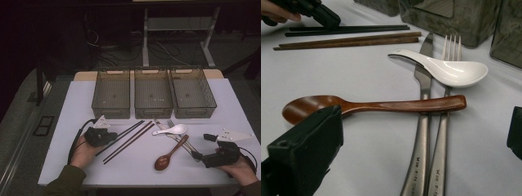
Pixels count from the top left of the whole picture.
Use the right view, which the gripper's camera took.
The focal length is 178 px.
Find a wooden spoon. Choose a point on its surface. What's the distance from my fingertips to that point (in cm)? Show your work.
Where the fingertips would meet: at (420, 108), depth ≈ 11.2 cm
Wooden spoon: at (369, 107), depth ≈ 16.7 cm
Ahead = object depth - fingertip depth = 16.7 - 11.2 = 5.5 cm
Right of the fingertips ≈ -4.4 cm
Down from the fingertips ≈ 0.2 cm
Distance = √(ahead² + right² + down²) = √(5.5² + (-4.4)² + 0.2²) = 7.0 cm
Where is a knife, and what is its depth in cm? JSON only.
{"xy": [422, 118], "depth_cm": 16.3}
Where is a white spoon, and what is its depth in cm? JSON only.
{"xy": [450, 70], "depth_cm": 18.9}
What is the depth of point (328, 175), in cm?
14.4
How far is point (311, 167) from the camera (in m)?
0.061
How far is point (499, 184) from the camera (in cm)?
12.3
